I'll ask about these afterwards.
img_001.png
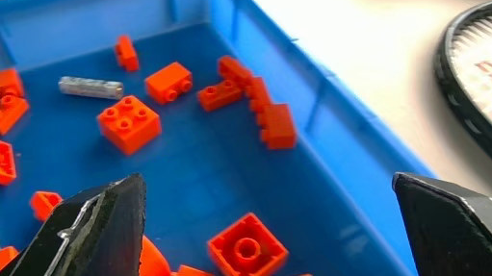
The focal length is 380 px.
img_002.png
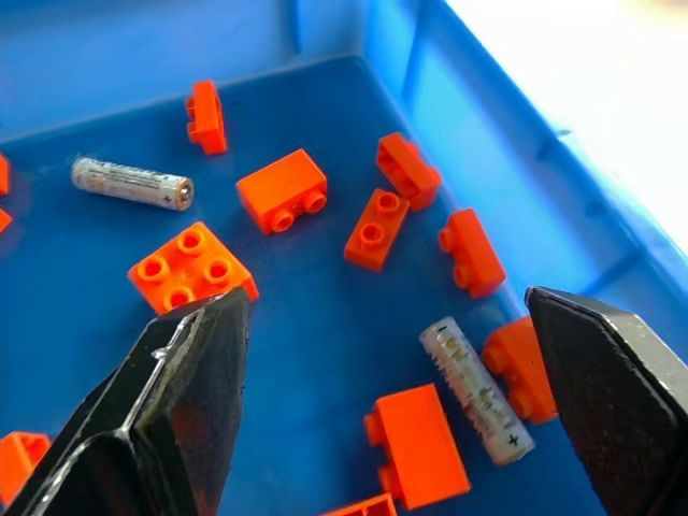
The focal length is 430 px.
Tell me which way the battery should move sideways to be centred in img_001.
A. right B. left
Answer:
A
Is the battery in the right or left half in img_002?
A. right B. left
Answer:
A
